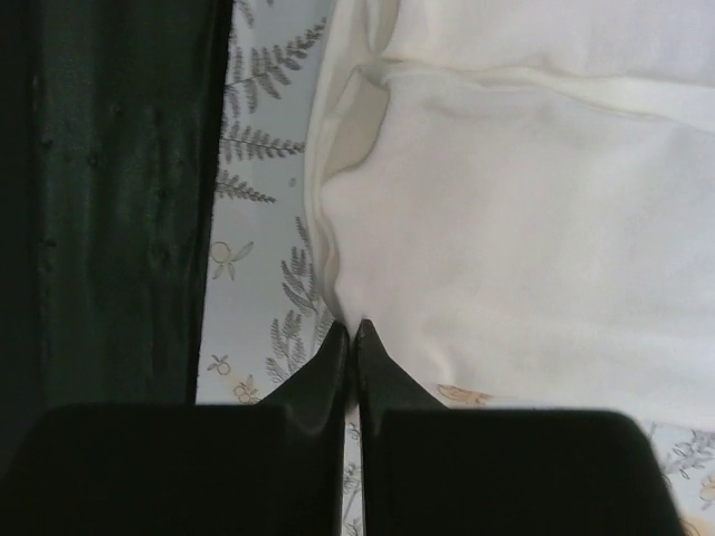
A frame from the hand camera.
the shirt seen at (503, 223) distance from viewpoint (m) = 0.17
the spot at pixel (78, 68) distance from viewpoint (m) = 0.16
the spot at pixel (118, 120) distance from viewpoint (m) = 0.16
